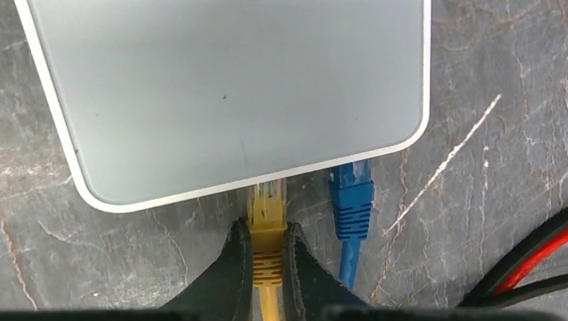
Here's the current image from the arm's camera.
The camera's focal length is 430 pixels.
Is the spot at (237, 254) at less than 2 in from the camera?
no

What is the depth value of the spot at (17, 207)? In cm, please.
The spot at (17, 207) appears at a camera distance of 12.8 cm.

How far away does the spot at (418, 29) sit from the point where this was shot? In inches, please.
The camera is separated from the spot at (418, 29) by 4.8 in.

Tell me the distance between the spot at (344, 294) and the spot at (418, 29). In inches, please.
The straight-line distance between the spot at (344, 294) and the spot at (418, 29) is 3.1 in.

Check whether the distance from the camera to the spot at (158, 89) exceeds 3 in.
yes

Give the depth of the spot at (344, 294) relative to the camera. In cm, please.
Seen from the camera, the spot at (344, 294) lies at a depth of 8.4 cm.

